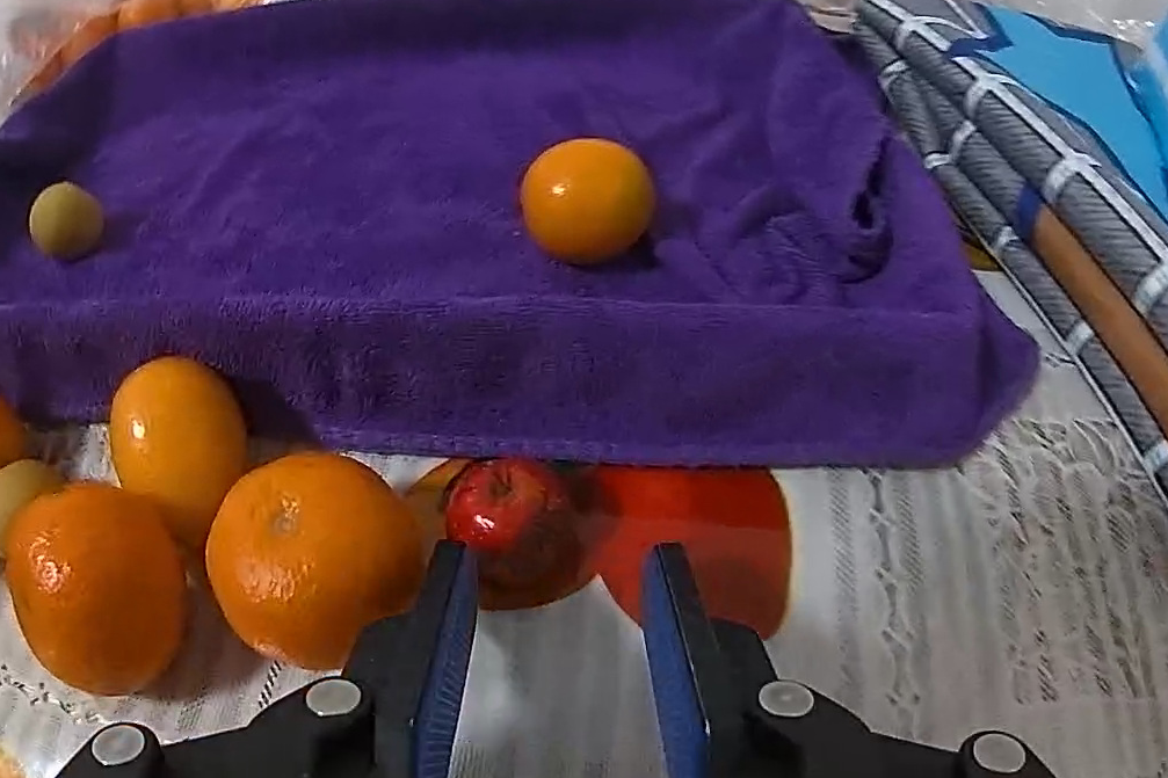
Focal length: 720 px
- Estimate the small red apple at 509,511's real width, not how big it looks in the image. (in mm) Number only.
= 24
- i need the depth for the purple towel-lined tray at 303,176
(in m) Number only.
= 0.228
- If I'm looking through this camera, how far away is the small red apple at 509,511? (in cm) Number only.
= 12.9
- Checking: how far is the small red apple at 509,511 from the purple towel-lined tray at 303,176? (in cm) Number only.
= 15.8
